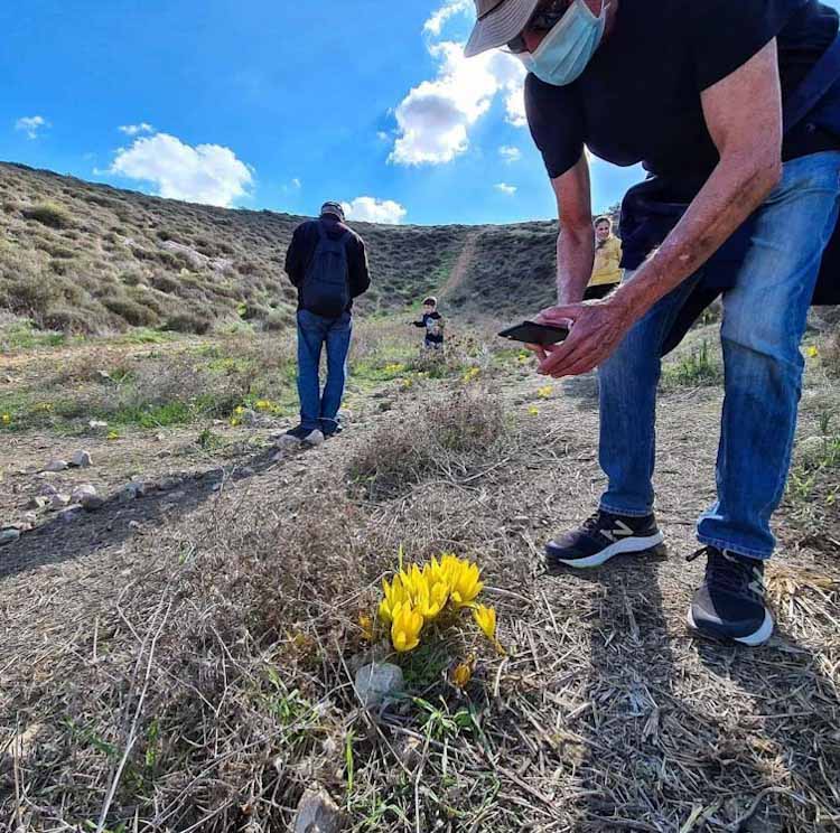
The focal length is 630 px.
point-to-point distance the surface at (630,607)–the standing man located at (324,312) (m) = 2.7
spatial distance the black sneaker located at (604,540) to the smartphone located at (535,333) (m) = 0.6
depth gap the standing man located at (324,312) vs the black sneaker located at (604,540) (m) = 2.1
depth to the smartphone located at (535,333) (m) = 1.3
the surface at (616,445) to the black backpack located at (327,277) straight line (m) = 2.4
the black backpack located at (327,277) z-depth (m) = 3.6
camera-to-surface at (616,445) distance (m) = 1.6
